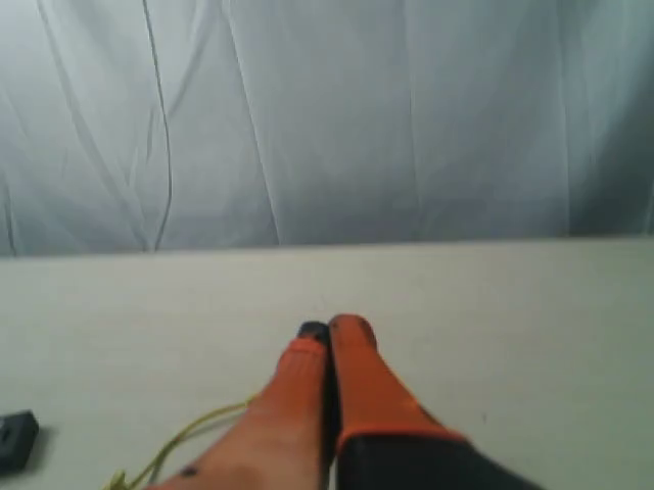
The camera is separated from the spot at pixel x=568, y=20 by sixty-six centimetres.
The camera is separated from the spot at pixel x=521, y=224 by seventy-nine centimetres.
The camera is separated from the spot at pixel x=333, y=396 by ten centimetres.
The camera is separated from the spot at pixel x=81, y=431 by forty-eight centimetres.
